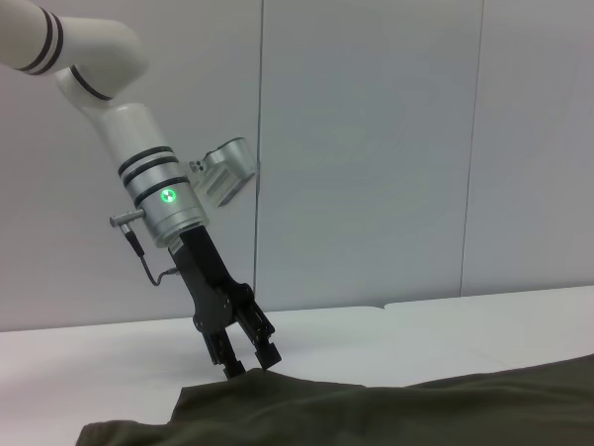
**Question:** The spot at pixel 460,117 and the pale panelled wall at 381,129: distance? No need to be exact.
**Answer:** about 6 in

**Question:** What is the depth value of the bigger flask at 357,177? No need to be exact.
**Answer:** I can't tell, because I don't see any bigger flask.

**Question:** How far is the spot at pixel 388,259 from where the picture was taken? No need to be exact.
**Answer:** about 39 in

